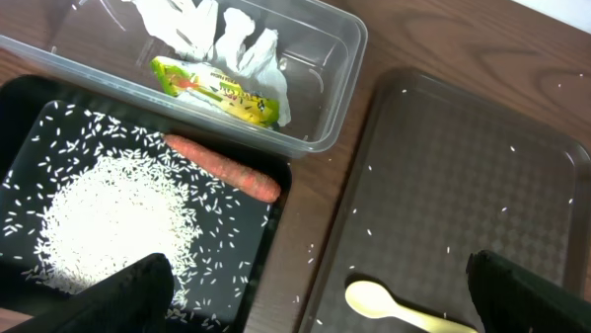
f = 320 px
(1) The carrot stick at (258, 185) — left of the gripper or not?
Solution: yes
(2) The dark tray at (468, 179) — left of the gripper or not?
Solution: no
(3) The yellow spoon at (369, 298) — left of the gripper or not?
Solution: no
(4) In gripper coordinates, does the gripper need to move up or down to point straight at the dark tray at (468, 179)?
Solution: In the gripper's own frame, the vertical direction toward the dark tray at (468, 179) is down.
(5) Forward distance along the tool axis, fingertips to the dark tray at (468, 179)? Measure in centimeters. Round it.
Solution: For the fingertips to be even with the dark tray at (468, 179), the arm must advance 26 centimeters.
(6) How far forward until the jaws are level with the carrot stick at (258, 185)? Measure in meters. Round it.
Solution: The gripper's remaining advance to be level with the carrot stick at (258, 185) is 0.20 meters.
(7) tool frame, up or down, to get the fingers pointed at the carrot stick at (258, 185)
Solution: In the gripper frame, the vertical direction toward the carrot stick at (258, 185) is down.
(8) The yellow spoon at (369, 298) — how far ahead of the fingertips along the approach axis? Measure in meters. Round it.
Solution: Along where the gripper points, the separation between its tips and the yellow spoon at (369, 298) is 0.16 meters.
